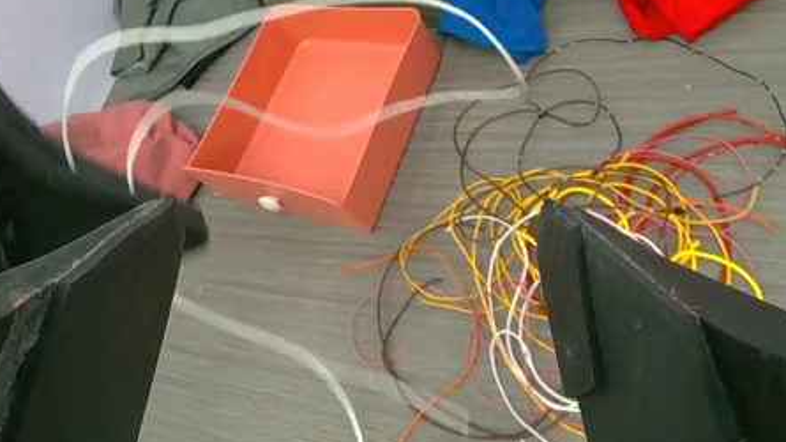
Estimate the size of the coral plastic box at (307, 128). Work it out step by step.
Actual size ≈ 21.0 cm
Endpoints: (275, 210), (357, 7)
Size in the image = sqrt((357 - 275)^2 + (210 - 7)^2) = 219 px
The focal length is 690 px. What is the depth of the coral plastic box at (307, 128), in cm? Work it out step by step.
Depth = focal length * actual size / size in the image = 690 * 21.0 / 219 = 66.2 cm
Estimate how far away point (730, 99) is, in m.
0.51
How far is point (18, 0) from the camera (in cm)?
84.0
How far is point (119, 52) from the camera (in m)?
0.88
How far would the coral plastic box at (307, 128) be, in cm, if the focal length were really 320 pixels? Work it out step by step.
Depth = focal length * actual size / size in the image = 320 * 21.0 / 219 = 30.7 cm
